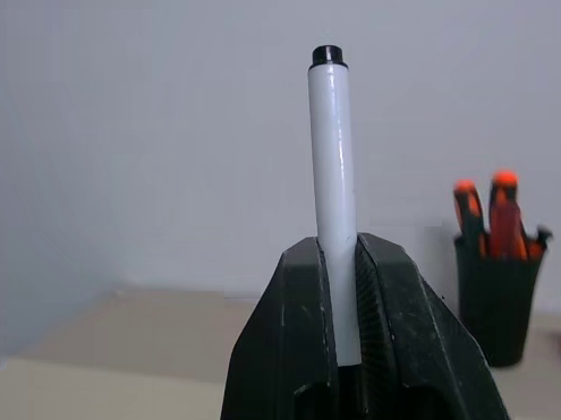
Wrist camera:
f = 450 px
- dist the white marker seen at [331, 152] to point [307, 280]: 30 millimetres.
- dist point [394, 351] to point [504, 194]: 389 millimetres.
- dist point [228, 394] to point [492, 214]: 382 millimetres.
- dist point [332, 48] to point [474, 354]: 67 millimetres.
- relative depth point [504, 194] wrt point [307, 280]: 324 millimetres.
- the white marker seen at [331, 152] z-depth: 93 millimetres.
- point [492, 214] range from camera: 389 millimetres.
